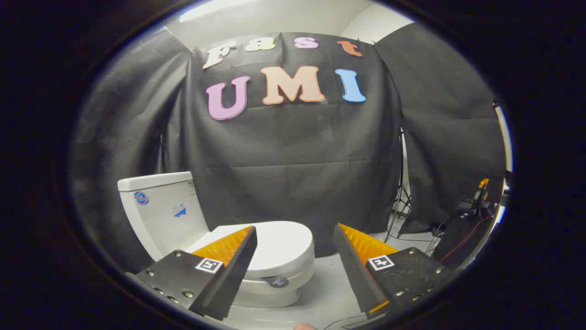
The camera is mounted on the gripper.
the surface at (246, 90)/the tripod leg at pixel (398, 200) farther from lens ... The tripod leg at pixel (398, 200)
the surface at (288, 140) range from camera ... 78.5 cm
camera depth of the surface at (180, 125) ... 71.0 cm
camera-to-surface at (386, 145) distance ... 81.1 cm
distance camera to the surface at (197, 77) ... 72.5 cm
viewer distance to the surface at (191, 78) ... 71.1 cm
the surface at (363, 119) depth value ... 78.8 cm
